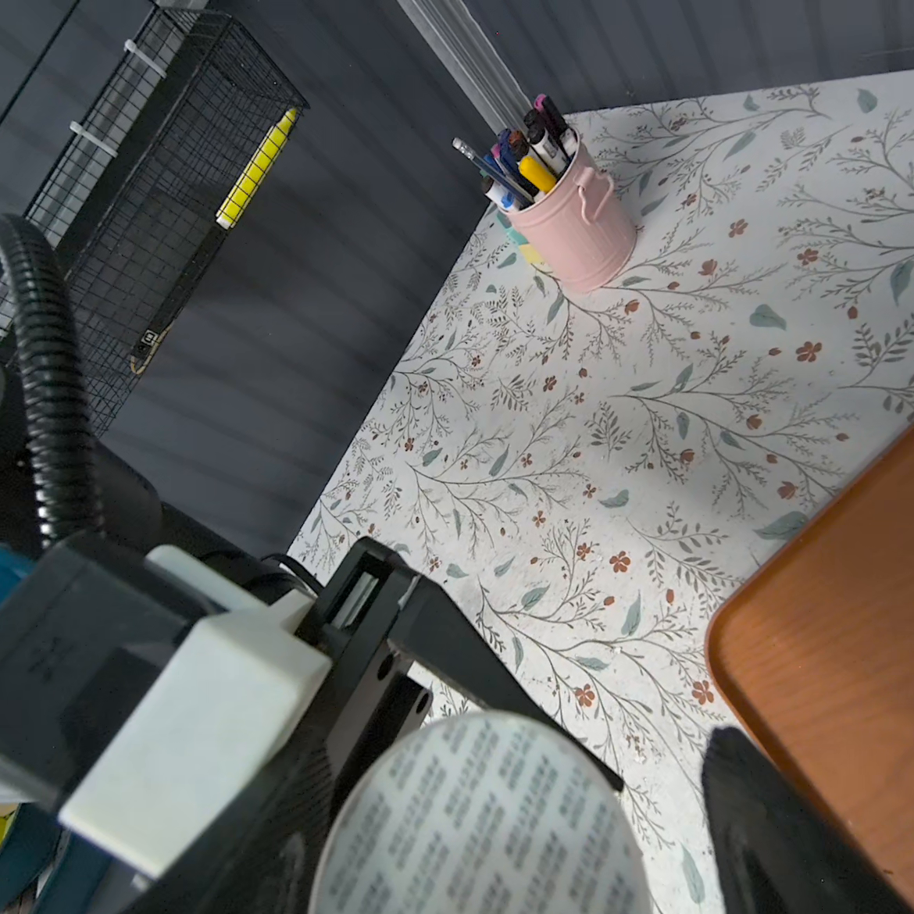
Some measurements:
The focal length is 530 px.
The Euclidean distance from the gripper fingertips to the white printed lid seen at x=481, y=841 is 14 millimeters.
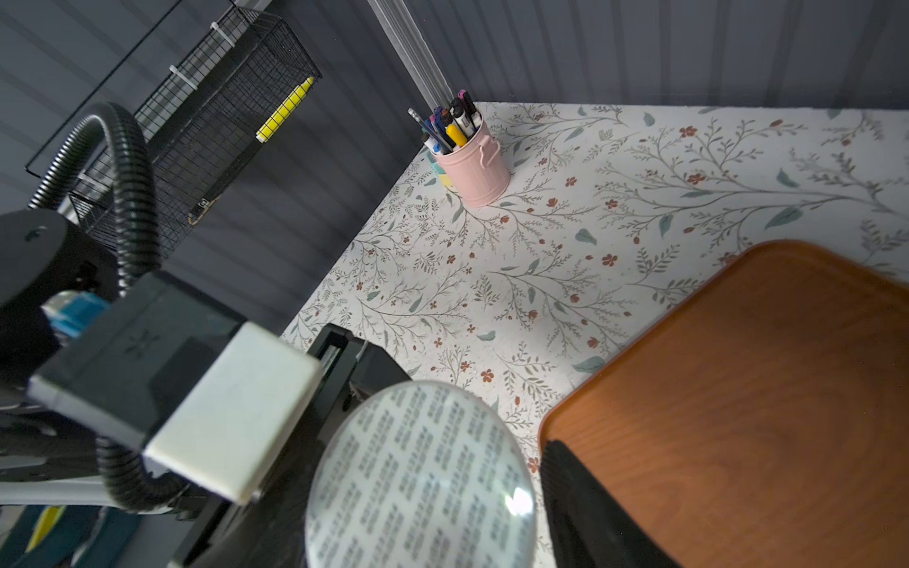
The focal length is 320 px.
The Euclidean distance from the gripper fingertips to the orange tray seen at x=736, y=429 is 300 millimeters.
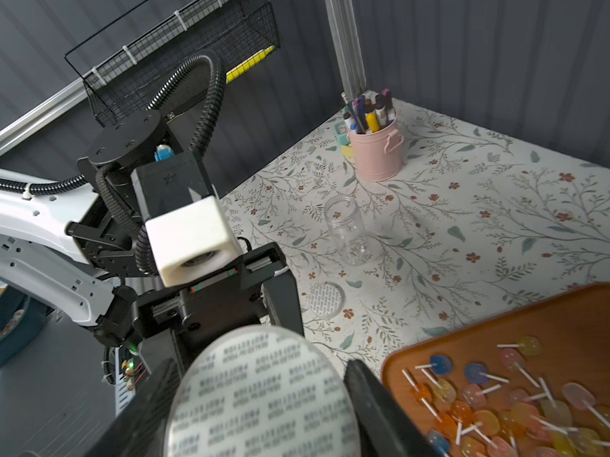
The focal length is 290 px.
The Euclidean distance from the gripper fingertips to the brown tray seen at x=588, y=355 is 429 millimeters.
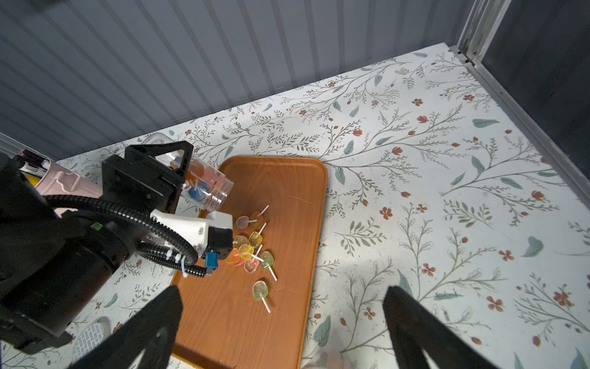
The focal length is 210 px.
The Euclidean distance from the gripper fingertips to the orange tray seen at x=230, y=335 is 243 millimeters.
